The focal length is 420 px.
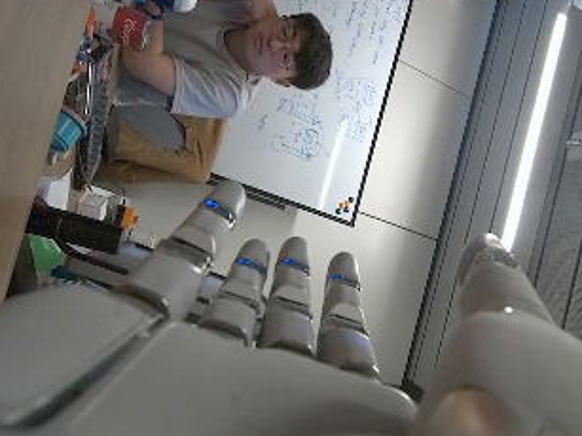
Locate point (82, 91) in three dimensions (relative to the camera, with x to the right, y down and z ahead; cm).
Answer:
(-34.3, -19.5, 82.5)

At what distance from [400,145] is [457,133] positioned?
396mm

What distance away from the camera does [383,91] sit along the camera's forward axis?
2.164 meters

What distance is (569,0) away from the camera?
1928mm

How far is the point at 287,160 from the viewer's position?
207.5 cm

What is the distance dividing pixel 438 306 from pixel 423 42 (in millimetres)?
1449

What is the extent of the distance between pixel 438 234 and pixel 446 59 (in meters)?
0.984

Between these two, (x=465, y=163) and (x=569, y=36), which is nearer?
(x=569, y=36)

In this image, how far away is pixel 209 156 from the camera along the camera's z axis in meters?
1.808

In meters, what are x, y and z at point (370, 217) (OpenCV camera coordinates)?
(0.476, -0.003, 2.412)

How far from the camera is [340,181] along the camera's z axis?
212.2cm

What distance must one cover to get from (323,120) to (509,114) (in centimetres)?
101.2

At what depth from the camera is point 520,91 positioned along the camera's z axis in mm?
2098

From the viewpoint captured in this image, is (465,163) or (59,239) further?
(465,163)

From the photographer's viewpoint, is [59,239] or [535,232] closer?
[59,239]

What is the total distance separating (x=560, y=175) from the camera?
1680 millimetres

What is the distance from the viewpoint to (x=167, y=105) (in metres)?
1.305

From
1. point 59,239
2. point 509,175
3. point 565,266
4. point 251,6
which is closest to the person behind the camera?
point 59,239

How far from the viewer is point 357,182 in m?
2.140

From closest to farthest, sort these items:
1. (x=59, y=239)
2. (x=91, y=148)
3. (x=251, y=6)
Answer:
(x=59, y=239) → (x=91, y=148) → (x=251, y=6)

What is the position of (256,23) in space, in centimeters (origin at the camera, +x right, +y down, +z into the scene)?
(-8.1, -50.4, 127.5)

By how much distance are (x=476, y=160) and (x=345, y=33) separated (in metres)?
0.968

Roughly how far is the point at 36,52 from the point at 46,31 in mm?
22
